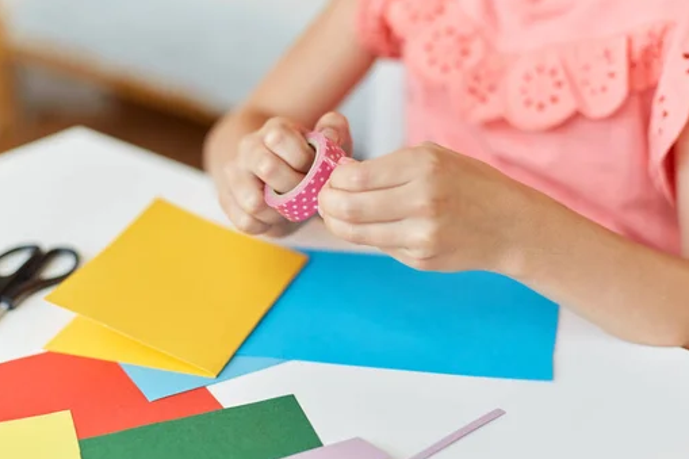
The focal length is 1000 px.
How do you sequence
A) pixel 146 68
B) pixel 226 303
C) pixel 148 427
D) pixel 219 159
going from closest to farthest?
pixel 148 427 → pixel 226 303 → pixel 219 159 → pixel 146 68

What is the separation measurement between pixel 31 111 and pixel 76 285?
1.88 metres

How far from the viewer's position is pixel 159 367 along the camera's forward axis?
681mm

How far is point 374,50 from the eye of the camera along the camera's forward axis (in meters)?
1.01

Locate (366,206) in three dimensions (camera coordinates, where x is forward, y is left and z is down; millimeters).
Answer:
(624, -14, -14)

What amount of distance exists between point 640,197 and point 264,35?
1137 mm

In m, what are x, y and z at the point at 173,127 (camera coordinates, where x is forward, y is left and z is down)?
(2.41, 0.41, -0.24)

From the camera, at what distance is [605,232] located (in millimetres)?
713

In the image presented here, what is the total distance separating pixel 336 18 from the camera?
101 centimetres

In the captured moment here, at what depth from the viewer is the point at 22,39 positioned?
7.38 ft

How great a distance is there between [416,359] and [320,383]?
71mm

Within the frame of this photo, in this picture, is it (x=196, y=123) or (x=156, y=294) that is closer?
(x=156, y=294)

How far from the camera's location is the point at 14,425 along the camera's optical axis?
63 cm

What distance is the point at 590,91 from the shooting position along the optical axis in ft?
2.76

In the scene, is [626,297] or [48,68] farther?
[48,68]

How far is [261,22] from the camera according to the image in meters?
1.87

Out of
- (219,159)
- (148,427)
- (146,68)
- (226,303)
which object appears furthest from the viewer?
(146,68)

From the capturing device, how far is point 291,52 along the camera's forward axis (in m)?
1.04

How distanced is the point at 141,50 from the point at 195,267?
138 cm

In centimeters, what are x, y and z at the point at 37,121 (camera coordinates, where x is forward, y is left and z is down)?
(246, 75, -27)

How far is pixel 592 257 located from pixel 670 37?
0.22m

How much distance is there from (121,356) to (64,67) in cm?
169

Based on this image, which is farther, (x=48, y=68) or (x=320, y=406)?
(x=48, y=68)
